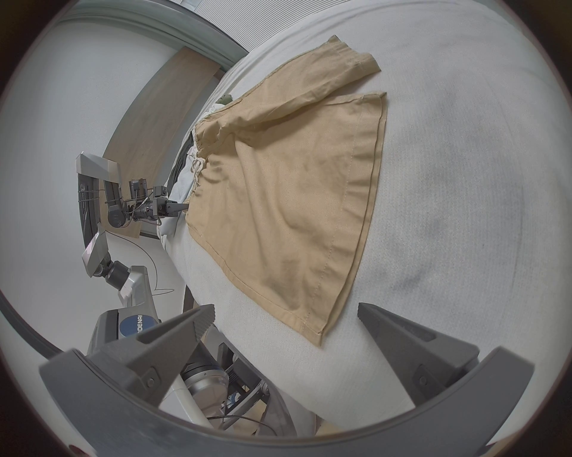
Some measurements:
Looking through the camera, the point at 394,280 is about 8.6 cm away.
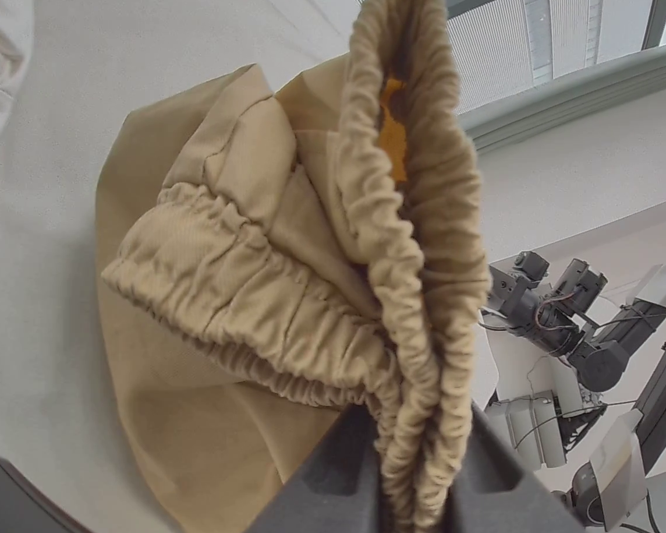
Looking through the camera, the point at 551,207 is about 154.4 cm away.
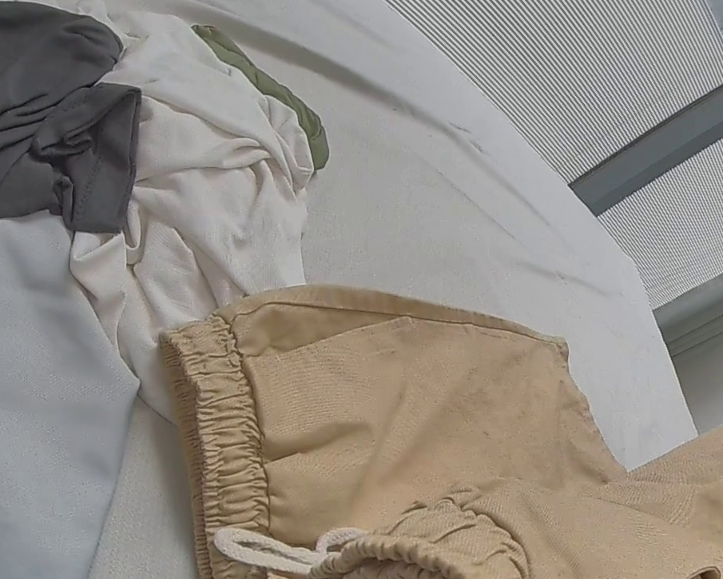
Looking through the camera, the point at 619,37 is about 102.4 cm away.
